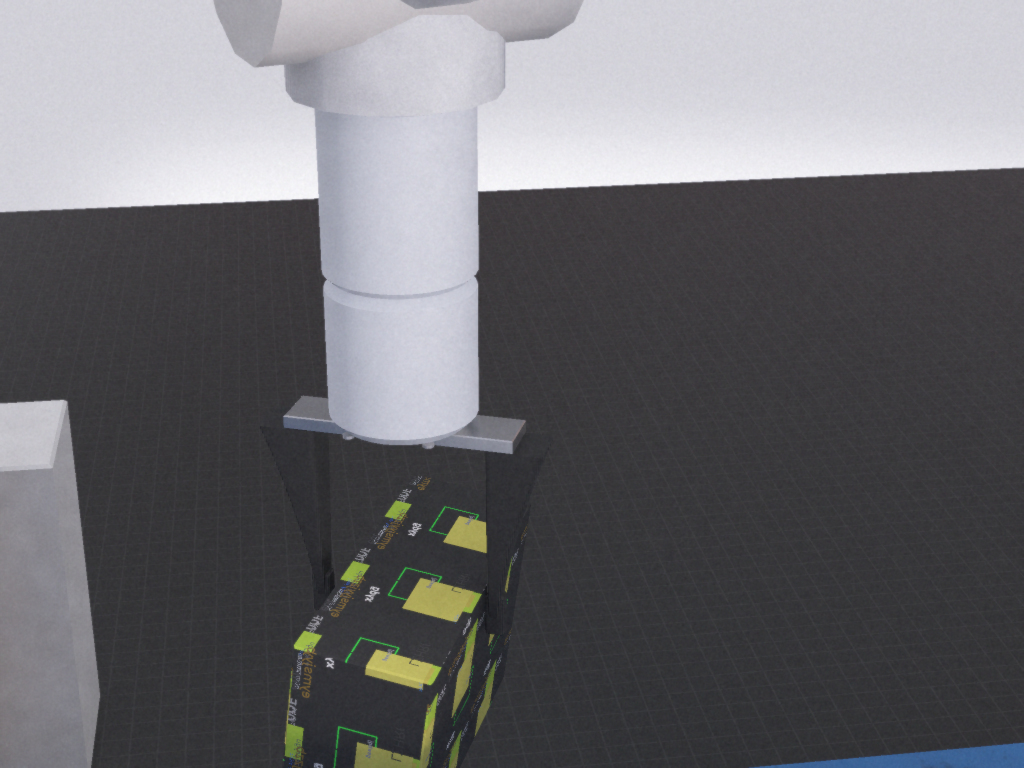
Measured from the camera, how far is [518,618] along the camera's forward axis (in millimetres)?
2571

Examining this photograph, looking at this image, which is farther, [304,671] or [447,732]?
[447,732]

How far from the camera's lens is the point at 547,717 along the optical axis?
2.34 meters

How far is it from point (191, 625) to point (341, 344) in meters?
1.95

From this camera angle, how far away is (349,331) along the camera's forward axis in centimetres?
67.9

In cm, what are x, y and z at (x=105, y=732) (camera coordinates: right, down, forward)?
(-54.1, 46.4, 230.4)

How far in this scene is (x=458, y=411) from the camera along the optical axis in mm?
697

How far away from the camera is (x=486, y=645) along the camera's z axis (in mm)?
779

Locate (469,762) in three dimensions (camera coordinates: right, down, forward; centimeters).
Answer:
(-5.5, 49.0, 224.2)

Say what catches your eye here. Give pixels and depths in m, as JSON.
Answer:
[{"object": "box", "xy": [403, 641], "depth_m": 0.696}]

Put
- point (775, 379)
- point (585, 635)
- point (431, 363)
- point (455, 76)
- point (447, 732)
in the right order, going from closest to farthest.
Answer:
point (455, 76) < point (431, 363) < point (447, 732) < point (585, 635) < point (775, 379)

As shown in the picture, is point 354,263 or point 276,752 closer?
point 354,263

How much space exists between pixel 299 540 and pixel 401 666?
2140mm

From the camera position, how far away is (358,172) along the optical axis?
0.65 meters

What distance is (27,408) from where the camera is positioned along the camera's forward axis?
217.4cm

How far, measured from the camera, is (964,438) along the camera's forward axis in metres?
3.15

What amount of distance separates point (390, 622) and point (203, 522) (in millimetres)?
2197

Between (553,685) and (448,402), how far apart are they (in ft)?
5.79
